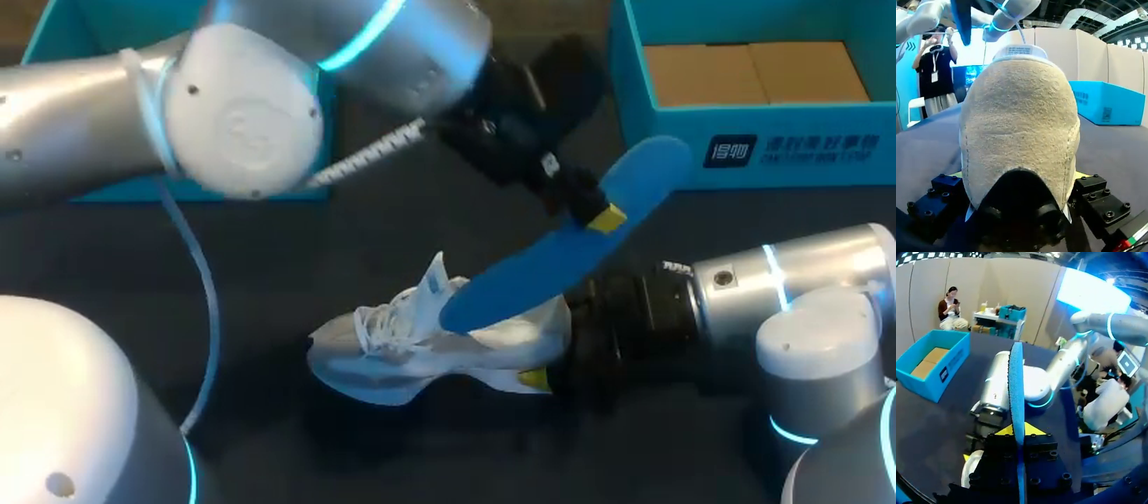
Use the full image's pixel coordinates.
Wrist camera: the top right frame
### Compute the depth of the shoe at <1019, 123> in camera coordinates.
59 mm

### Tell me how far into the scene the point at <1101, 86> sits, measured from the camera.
299 mm

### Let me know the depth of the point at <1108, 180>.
122 mm

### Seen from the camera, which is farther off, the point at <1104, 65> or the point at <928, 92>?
the point at <1104, 65>

